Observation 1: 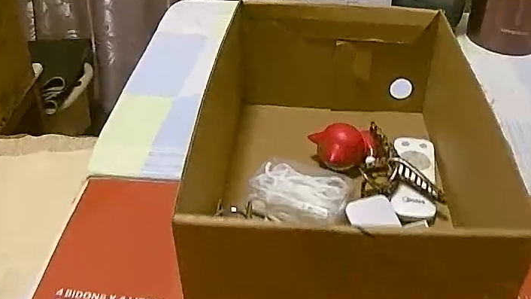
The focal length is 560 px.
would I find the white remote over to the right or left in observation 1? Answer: Right
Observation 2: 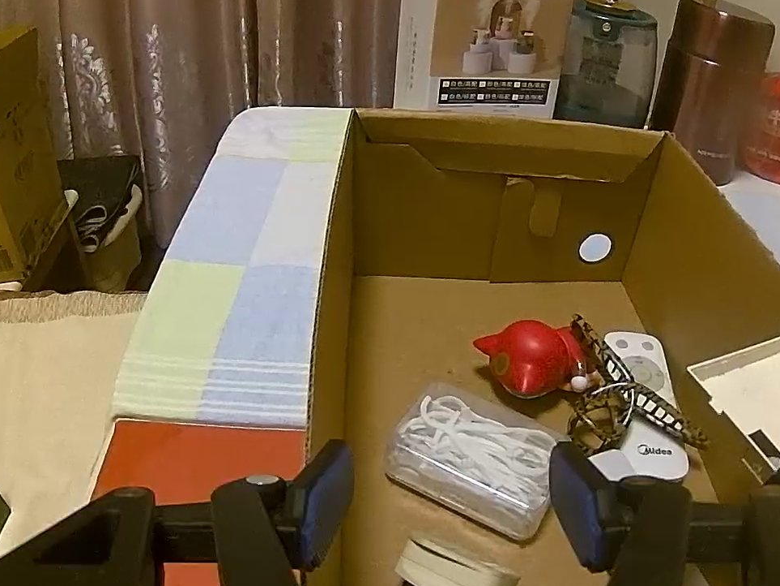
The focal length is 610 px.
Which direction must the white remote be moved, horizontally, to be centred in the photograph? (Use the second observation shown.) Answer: Left
